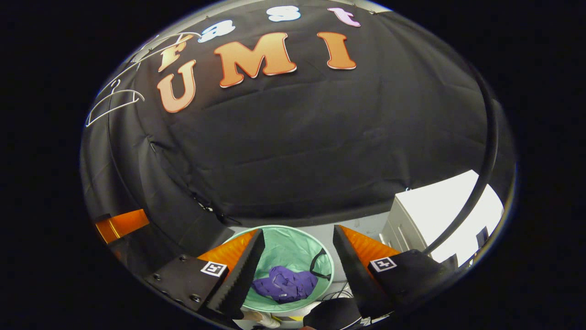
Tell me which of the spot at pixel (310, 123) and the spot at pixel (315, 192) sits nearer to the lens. spot at pixel (310, 123)
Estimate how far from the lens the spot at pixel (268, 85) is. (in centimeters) 59.6
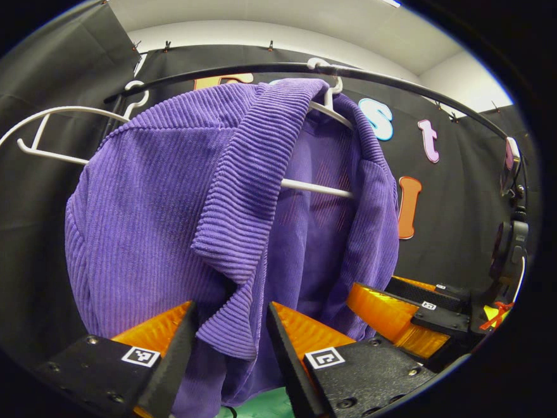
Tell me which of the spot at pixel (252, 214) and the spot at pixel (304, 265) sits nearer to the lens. spot at pixel (252, 214)
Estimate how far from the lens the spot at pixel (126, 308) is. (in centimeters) 8.2
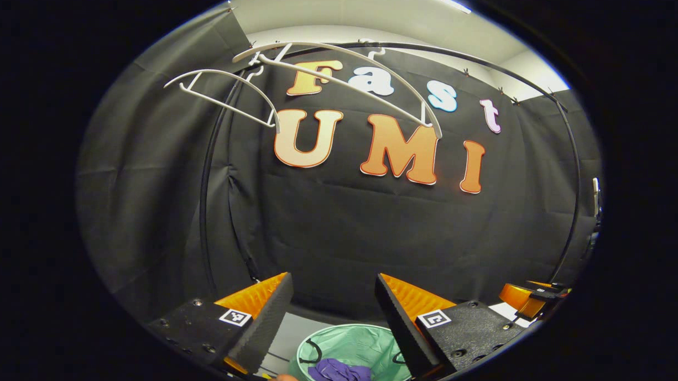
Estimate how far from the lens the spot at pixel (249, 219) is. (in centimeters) 80.8
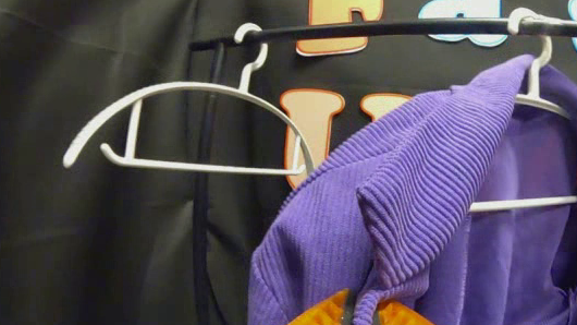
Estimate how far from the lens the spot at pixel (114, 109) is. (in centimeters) 24.5
